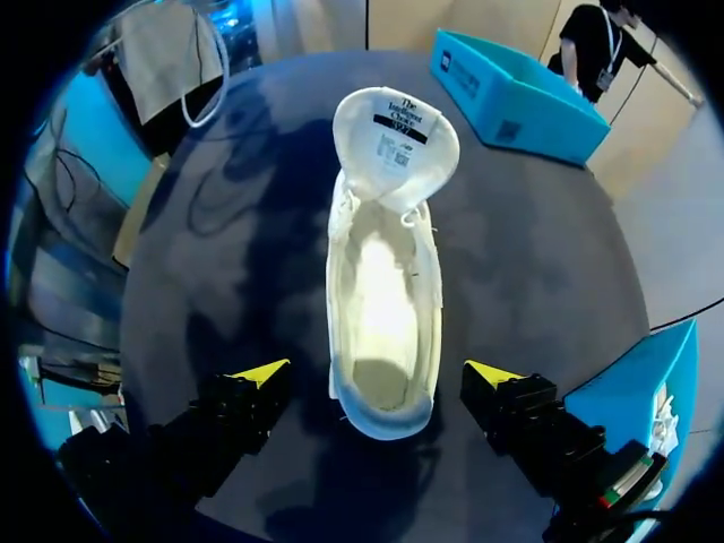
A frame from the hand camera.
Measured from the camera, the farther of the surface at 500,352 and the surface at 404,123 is the surface at 500,352.
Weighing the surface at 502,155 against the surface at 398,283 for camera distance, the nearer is the surface at 398,283.
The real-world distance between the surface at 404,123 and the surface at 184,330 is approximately 31.6 cm.
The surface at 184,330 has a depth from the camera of 21.9 cm.
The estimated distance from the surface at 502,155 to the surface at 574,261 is 21.4 cm.
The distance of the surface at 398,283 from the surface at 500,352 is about 13.6 cm.
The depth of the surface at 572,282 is 25.7 cm.
